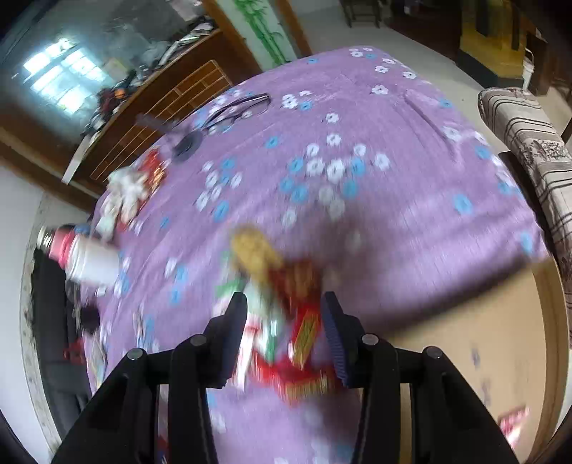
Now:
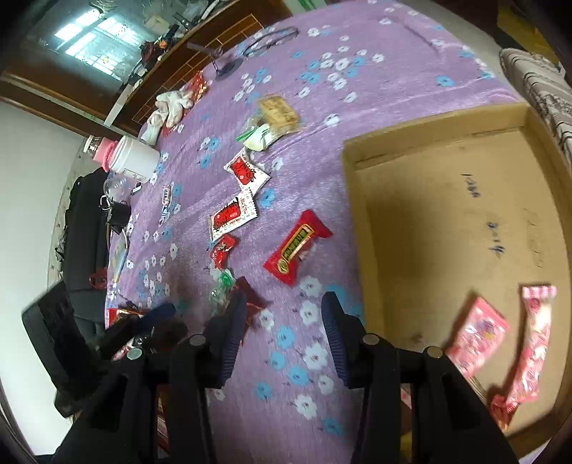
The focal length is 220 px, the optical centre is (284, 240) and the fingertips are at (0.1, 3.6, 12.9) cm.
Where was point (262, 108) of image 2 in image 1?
[237, 247]
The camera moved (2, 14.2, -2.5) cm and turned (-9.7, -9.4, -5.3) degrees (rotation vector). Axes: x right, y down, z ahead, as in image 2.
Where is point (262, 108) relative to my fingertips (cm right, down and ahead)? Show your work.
Match in image 1: (237, 247)
Lens distortion: too large to triangulate
Estimated depth ≈ 25.1 cm
Right of the camera ≈ -2.9 cm
Down from the camera ≈ -17.4 cm
Offset = (right, down, depth) - fingertips = (-2.9, -17.4, 25.1) - (0.1, 3.6, 12.9) = (-3.0, -21.0, 12.2) cm
Would closing now pinch that exact spot? no
